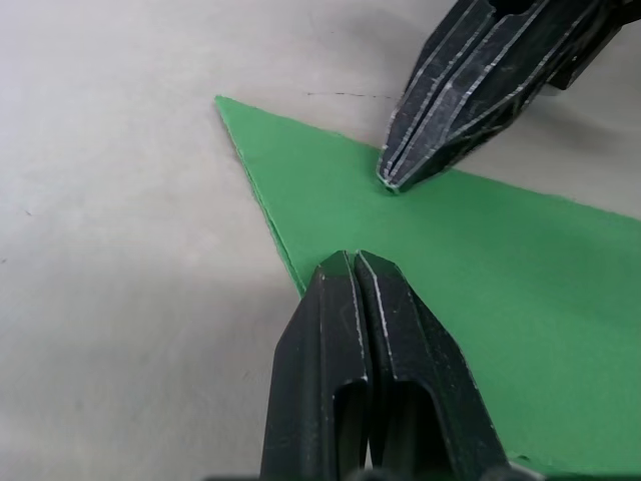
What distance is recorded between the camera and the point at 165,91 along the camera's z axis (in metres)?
0.149

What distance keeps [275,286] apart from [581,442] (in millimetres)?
79

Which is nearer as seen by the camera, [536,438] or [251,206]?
[536,438]

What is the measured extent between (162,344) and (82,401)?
2.2cm

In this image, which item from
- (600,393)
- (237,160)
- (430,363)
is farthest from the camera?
(237,160)

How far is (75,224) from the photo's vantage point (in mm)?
116

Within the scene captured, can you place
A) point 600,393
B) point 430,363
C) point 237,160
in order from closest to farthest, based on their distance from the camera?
point 430,363 → point 600,393 → point 237,160

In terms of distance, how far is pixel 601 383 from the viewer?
0.092 m

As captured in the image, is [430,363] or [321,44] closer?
[430,363]

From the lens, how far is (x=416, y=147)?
10.6 centimetres

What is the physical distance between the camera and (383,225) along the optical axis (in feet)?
0.360

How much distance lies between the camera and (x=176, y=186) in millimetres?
123

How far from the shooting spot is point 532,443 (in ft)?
0.272

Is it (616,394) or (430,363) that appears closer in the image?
(430,363)

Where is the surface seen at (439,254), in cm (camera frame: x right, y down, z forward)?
(3.2, 0.4, 10.8)

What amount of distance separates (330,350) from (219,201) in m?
0.073

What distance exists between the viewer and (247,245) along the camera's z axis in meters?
0.113

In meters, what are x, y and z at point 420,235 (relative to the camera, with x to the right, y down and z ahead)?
(0.028, -0.001, 0.110)

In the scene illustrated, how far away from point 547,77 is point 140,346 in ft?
0.404

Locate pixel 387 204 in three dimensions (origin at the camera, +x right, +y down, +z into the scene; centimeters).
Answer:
(1.9, -1.0, 11.4)

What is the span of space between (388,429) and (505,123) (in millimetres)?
84

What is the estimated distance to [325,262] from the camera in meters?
0.084
